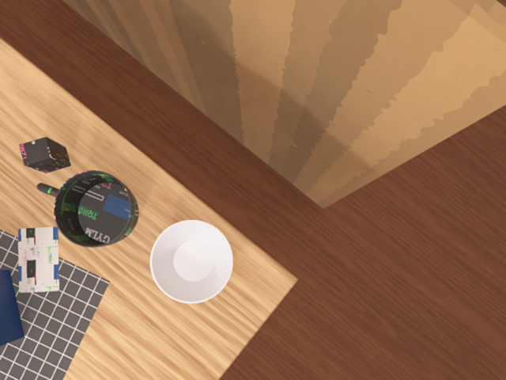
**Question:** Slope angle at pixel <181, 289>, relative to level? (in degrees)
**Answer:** About 49 deg.

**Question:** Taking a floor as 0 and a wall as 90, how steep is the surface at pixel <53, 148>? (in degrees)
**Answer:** About 90 deg.

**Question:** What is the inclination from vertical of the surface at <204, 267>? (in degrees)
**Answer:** About 90 deg.

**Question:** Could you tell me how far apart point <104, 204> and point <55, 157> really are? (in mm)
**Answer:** About 95 mm.

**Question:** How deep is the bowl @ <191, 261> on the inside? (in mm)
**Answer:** About 29 mm.

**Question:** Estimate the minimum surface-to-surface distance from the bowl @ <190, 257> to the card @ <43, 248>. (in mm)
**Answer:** About 133 mm.

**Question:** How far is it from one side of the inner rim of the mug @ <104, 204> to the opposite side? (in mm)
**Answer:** About 92 mm.

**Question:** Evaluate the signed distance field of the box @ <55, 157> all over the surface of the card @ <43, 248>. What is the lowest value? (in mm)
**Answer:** About 73 mm.

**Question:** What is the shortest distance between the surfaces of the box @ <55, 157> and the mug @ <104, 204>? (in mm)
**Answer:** About 21 mm.

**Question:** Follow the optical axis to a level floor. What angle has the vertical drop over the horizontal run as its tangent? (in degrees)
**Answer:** About 85 deg.

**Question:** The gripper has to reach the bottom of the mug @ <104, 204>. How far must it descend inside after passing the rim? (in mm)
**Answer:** About 82 mm.

